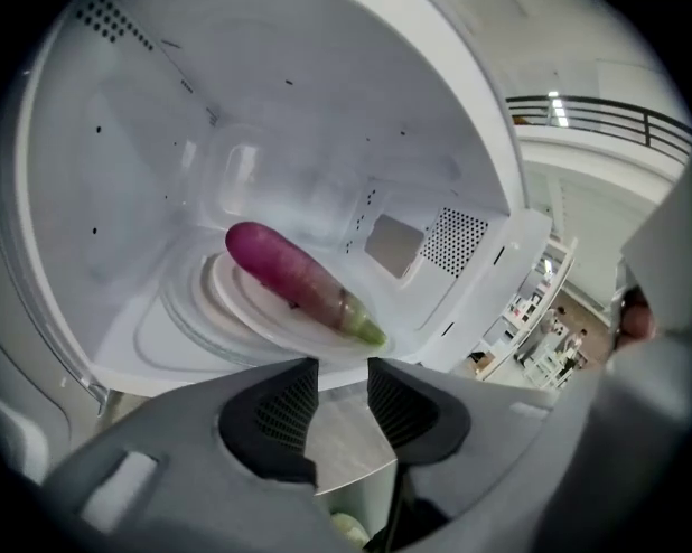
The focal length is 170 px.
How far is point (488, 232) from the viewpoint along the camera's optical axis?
136 millimetres

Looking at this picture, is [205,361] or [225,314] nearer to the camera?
[205,361]

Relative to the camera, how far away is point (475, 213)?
0.479 ft

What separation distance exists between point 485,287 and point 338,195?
28.2 cm

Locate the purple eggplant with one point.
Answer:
[298,279]

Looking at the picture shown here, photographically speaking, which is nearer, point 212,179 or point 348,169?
point 212,179

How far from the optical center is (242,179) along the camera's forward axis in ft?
0.764

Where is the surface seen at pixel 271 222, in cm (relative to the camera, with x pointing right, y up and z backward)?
(-13.9, 10.2, -29.4)

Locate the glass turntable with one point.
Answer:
[227, 312]

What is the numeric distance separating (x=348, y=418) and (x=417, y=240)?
207 mm

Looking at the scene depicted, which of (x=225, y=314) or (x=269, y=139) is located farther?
(x=269, y=139)

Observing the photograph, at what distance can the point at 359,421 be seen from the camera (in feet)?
0.385

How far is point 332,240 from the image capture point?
34.9cm

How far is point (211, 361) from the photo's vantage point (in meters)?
0.077

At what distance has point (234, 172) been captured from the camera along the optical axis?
22.1cm

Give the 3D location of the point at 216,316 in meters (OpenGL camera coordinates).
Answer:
(-0.101, -0.031, -0.111)

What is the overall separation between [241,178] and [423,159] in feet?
0.888

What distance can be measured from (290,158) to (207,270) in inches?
8.61

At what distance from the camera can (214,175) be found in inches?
8.06
